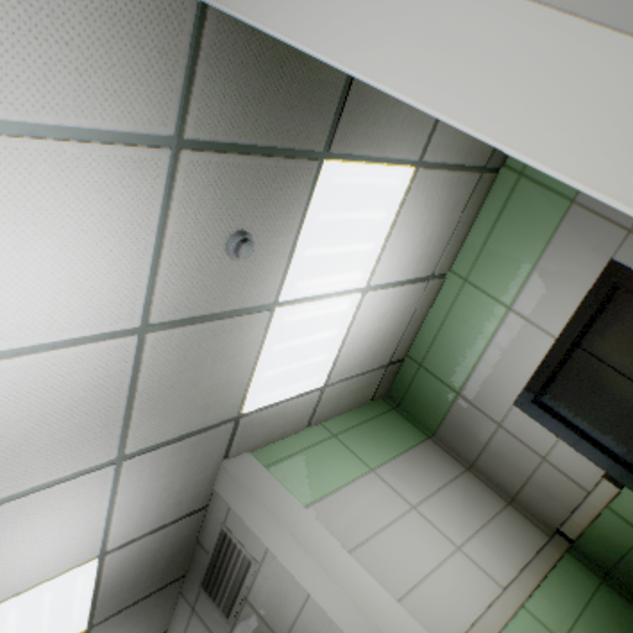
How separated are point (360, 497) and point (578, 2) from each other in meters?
4.01

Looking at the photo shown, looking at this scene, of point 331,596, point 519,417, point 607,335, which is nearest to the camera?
point 331,596

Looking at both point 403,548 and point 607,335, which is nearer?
point 403,548

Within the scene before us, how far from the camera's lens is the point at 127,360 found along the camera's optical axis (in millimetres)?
3157

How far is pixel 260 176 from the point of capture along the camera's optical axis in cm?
314

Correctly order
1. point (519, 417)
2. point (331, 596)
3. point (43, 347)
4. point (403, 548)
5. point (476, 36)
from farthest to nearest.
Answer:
point (519, 417) > point (403, 548) > point (331, 596) > point (43, 347) > point (476, 36)

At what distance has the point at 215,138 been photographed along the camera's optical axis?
2.81 meters

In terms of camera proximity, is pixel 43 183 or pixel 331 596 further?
pixel 331 596

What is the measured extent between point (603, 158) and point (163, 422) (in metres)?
3.05

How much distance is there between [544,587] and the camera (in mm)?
4470

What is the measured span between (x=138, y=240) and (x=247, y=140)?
28.7 inches

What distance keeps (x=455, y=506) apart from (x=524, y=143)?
421cm

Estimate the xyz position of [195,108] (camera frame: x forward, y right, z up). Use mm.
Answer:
(2655, -528, 888)

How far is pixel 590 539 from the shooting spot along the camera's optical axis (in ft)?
16.1

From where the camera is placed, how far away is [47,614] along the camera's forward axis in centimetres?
391

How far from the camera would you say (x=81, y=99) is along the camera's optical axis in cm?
228

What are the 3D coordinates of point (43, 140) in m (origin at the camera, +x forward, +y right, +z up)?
(2.26, -1.02, 0.64)

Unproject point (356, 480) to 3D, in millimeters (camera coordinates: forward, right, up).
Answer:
(4872, 355, -1451)

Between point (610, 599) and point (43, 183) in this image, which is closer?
point (43, 183)

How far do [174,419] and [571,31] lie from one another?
10.2ft

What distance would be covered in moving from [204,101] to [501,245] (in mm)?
3299

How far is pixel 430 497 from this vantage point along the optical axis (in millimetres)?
4979

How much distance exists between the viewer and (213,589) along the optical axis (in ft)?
16.1
